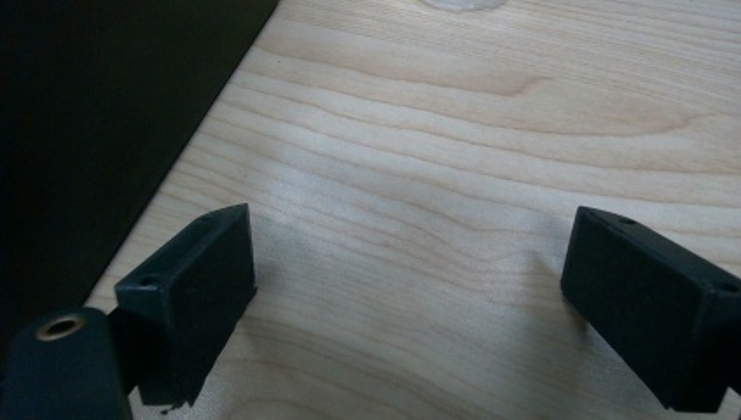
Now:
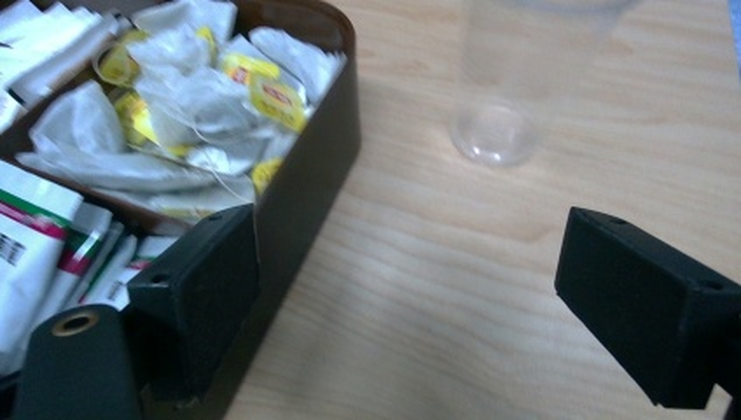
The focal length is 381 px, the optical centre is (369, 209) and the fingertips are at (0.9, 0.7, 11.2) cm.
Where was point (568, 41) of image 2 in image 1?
out of view
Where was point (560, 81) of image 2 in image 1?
out of view
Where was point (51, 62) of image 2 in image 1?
out of view
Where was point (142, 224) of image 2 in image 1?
out of view
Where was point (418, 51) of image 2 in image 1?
out of view
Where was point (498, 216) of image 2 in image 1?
[467, 67]
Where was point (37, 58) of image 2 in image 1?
out of view
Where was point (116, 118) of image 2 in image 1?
out of view
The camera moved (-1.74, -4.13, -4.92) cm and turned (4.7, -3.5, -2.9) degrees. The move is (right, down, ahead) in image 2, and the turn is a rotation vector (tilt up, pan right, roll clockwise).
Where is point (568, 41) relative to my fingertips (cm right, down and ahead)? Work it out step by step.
In image 1: out of view, so can't triangulate
Depth by eye ≈ 13.2 cm
Right of the camera = (x - centre x) · depth / focal length = (568 - 369) · 13.2 / 381 = 6.9 cm
Down from the camera = (y - centre y) · depth / focal length = (41 - 209) · 13.2 / 381 = -5.8 cm
Offset = (right, down, depth) - fingertips = (6.9, -5.8, 13.2) - (0.9, 0.7, 11.2) = (6.0, -6.5, 2.0) cm
Between the fingers? no
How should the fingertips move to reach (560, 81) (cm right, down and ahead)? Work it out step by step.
In image 1: out of view, so can't triangulate
Depth by eye ≈ 15.1 cm
Right of the camera = (x - centre x) · depth / focal length = (560 - 369) · 15.1 / 381 = 7.6 cm
Down from the camera = (y - centre y) · depth / focal length = (81 - 209) · 15.1 / 381 = -5.1 cm
Offset = (right, down, depth) - fingertips = (7.6, -5.1, 15.1) - (0.9, 0.7, 11.2) = (6.7, -5.8, 3.9) cm
Between the fingers? no
